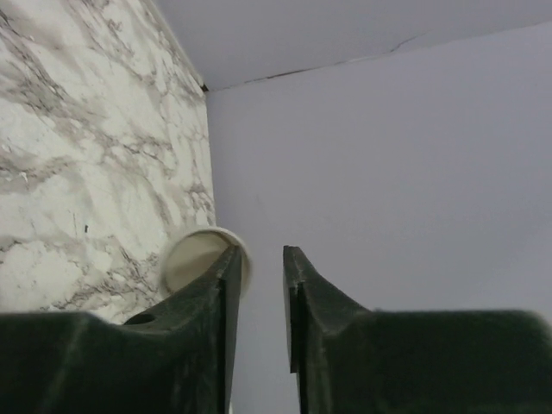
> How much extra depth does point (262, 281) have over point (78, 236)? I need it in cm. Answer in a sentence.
Point (262, 281) sits 36.4 centimeters further back.
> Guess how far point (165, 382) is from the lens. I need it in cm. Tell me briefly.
5.6 centimeters.
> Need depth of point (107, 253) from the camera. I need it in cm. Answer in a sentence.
I'd say 29.3 centimeters.
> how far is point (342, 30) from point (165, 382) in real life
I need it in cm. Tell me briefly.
About 67.1 centimeters apart.
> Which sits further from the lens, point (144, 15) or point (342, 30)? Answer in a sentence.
It would be point (342, 30).
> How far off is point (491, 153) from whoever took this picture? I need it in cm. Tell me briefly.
61.3 centimeters or so.
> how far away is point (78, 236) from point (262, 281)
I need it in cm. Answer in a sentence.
It comes to 40.1 centimeters.
